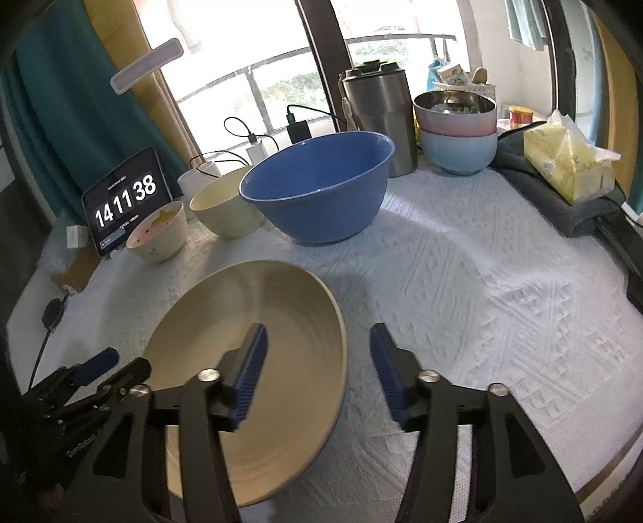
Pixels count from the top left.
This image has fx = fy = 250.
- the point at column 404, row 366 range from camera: 81 mm
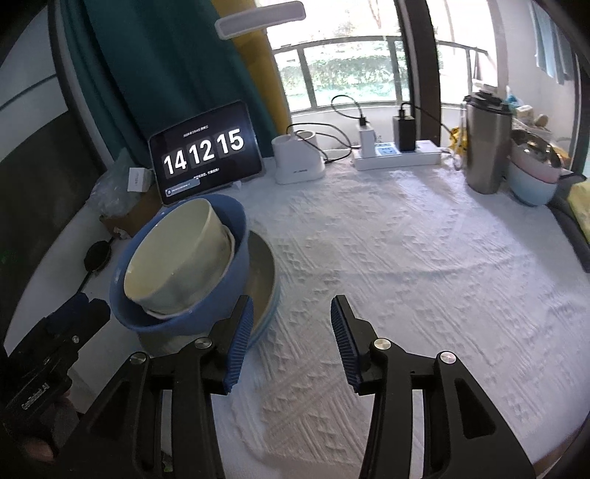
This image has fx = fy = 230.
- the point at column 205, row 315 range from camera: 157 mm
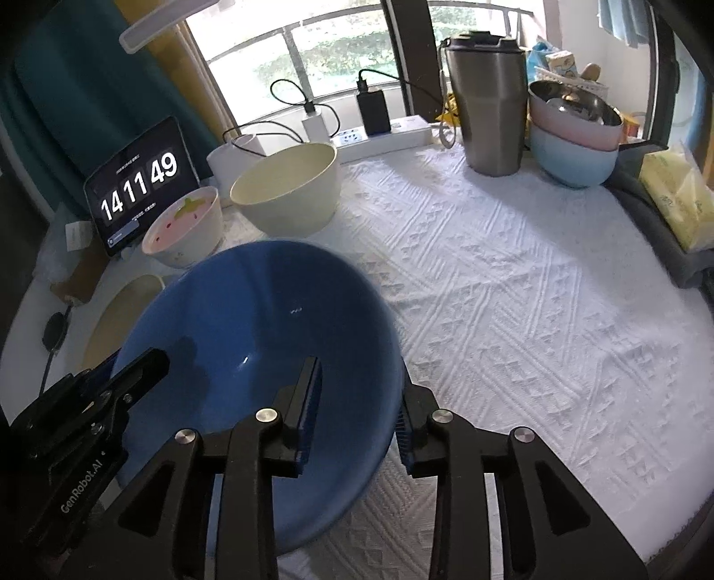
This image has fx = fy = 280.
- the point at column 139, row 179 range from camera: 345 mm
